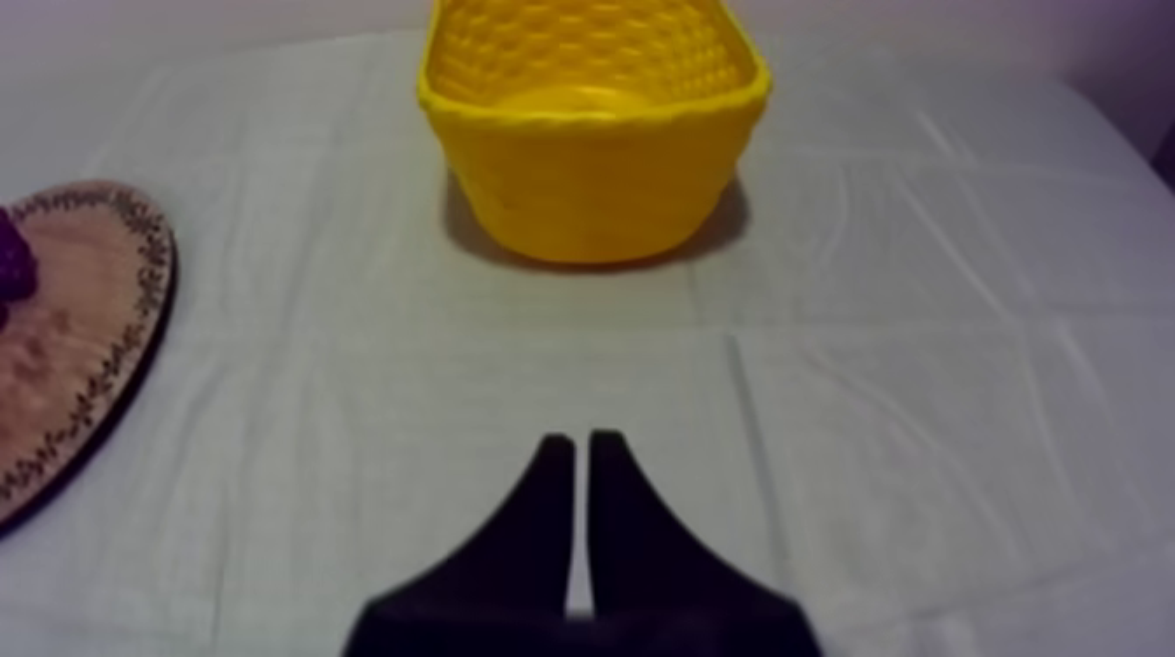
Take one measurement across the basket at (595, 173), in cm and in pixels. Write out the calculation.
Physical size ≈ 15.4 cm
Opposite edges: (434, 131), (752, 131)
Size in the image = 752 - 434 = 318 px
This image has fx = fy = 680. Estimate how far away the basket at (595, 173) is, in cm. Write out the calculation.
Distance from the camera = focal length × physical size / size in the image = 680 × 15.4 / 318 = 32.9 cm
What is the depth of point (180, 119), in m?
0.460
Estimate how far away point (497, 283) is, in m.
0.356
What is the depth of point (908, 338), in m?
0.350
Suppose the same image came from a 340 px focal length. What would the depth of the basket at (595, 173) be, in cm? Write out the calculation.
Distance from the camera = focal length × physical size / size in the image = 340 × 15.4 / 318 = 16.5 cm
